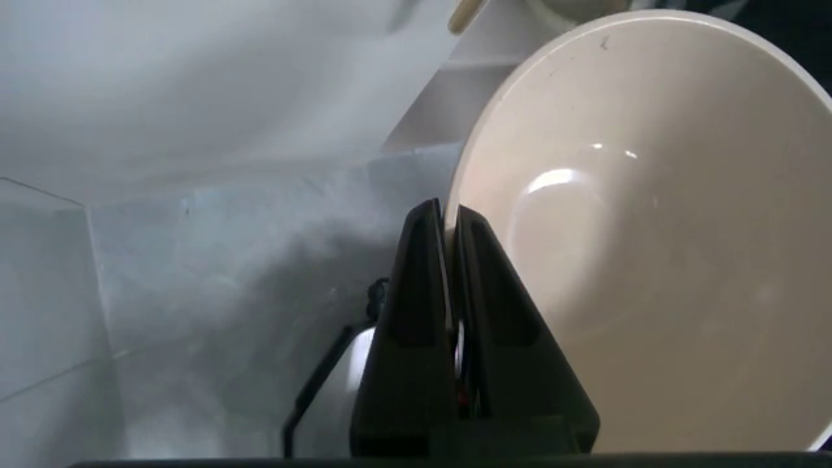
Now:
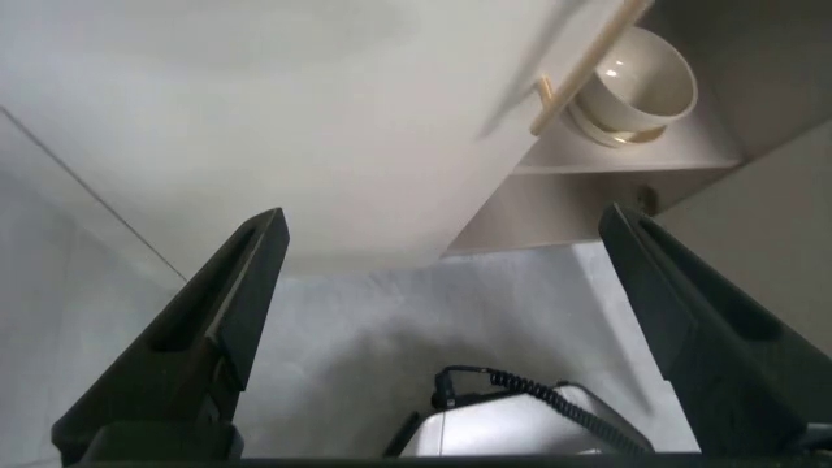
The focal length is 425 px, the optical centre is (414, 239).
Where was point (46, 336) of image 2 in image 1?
out of view
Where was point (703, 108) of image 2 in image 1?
out of view
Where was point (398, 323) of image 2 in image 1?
[334, 226]
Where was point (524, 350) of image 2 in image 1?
hidden
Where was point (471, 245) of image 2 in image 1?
[408, 141]
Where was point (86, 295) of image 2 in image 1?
out of view
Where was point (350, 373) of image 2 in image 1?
[286, 281]
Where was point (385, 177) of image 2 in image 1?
[271, 86]
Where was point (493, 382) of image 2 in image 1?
hidden
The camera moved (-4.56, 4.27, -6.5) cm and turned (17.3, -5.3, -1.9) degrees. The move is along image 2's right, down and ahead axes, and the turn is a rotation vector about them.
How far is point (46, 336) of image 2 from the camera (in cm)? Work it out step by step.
Match in image 1: out of view, so can't triangulate
Estimated depth ≈ 33.6 cm
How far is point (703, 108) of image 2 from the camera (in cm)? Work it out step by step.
Match in image 1: out of view, so can't triangulate
Estimated depth ≈ 61.5 cm
